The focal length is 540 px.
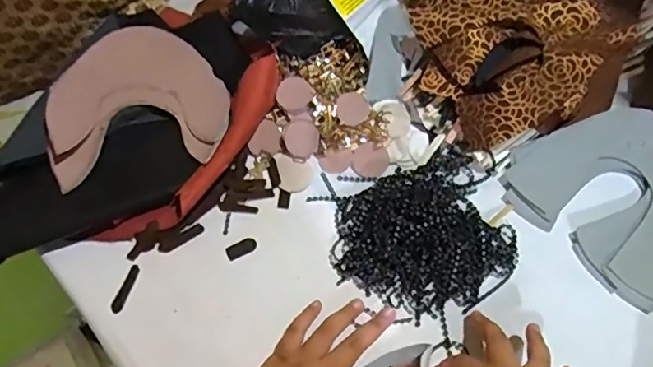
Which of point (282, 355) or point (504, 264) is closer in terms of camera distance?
point (282, 355)

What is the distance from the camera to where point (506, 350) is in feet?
1.316

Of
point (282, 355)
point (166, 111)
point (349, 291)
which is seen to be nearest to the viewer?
point (282, 355)

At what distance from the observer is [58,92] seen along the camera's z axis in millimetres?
505

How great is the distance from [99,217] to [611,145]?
48.6 cm

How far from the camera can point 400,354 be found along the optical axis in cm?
45.2

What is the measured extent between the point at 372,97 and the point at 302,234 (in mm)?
154

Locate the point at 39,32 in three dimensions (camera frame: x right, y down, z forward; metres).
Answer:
(-0.297, -0.156, 0.557)

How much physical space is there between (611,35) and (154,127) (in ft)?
1.431

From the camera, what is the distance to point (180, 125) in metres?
0.514

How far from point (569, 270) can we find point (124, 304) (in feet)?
1.296

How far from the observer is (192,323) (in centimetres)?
46.5

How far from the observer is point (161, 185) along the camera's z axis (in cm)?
48.9

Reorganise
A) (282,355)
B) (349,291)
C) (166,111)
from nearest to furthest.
(282,355) → (349,291) → (166,111)

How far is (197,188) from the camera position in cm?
48.0

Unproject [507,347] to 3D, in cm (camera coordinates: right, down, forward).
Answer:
(13.6, 12.3, 40.4)

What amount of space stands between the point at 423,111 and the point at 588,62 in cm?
15.1

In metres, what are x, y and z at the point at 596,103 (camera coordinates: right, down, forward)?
(0.263, -0.078, 0.524)

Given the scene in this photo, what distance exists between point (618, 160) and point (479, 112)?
15.0cm

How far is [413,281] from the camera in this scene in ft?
1.544

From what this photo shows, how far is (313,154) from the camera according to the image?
0.527 metres

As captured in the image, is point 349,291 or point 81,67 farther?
point 81,67

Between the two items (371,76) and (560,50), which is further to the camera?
(371,76)
